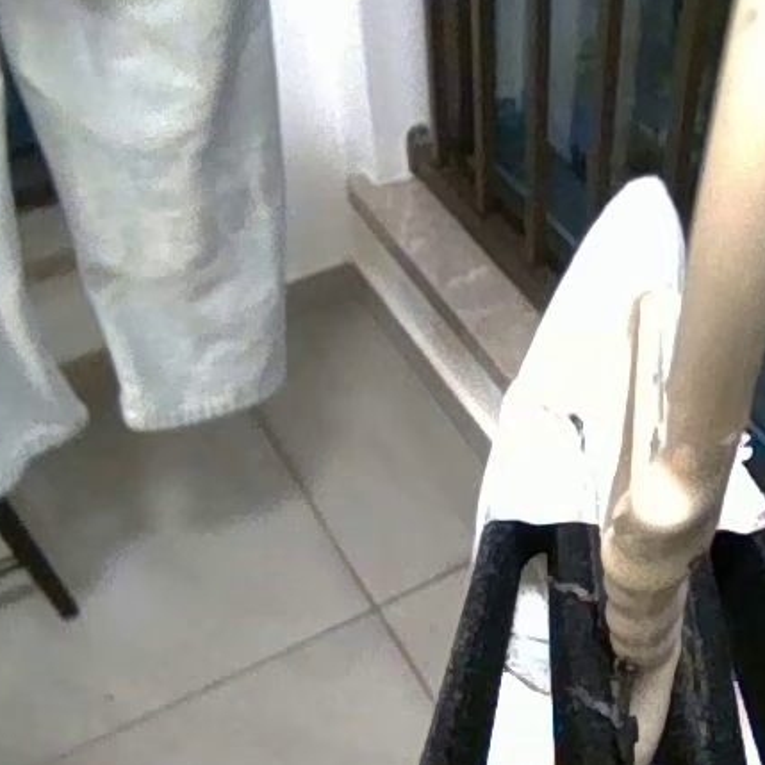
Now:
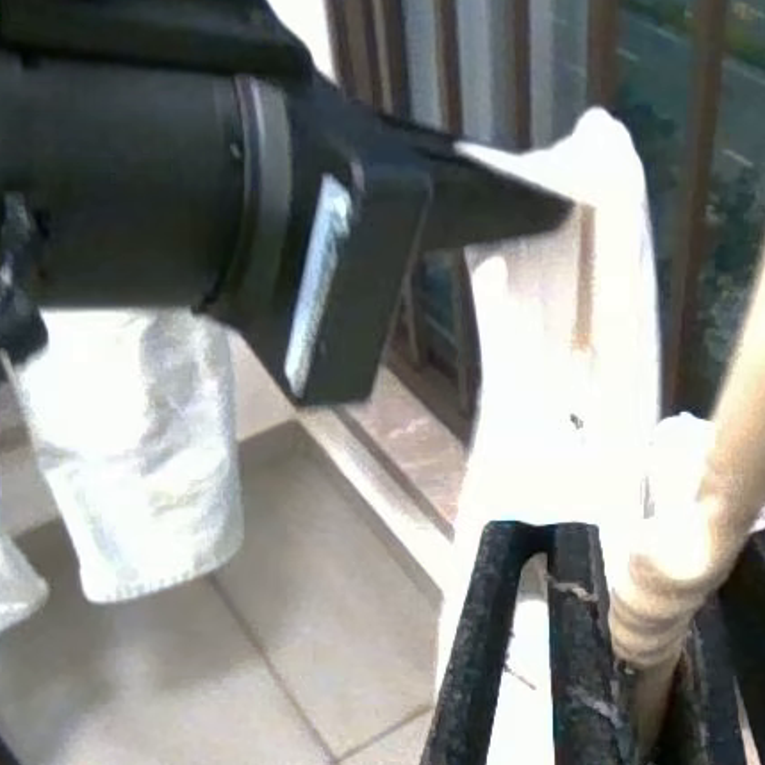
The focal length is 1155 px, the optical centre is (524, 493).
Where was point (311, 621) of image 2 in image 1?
[357, 467]
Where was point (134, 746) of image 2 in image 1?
[176, 578]
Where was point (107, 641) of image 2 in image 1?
[150, 471]
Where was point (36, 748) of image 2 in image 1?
[80, 573]
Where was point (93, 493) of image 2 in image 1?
[137, 316]
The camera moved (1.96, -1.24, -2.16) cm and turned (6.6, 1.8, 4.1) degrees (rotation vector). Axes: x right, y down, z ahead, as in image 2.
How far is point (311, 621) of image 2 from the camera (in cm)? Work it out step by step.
In image 1: (357, 467)
Lens distortion: small
Corrected for the turn = (357, 467) rotated by (-6.6, -1.8, -4.1) degrees = (322, 614)
Disparity in x = 322 - 311 = 11 px
Pixels from centre = 322 - 524 = -202 px
Depth = (focal length × move right - pixels from centre × move ahead) / disparity = (1155 × 1.96 - (-202) × (-2.16)) / 11 = (2263.8 - 436.32) / 11 = 1827.48 / 11 = 166.1 cm
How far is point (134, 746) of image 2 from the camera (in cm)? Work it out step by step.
In image 1: (176, 578)
Lens distortion: small
Corrected for the turn = (176, 578) rotated by (-6.6, -1.8, -4.1) degrees = (142, 742)
Disparity in x = 142 - 134 = 8 px, too small to triangulate
Estimated depth ≈ 152.2 cm
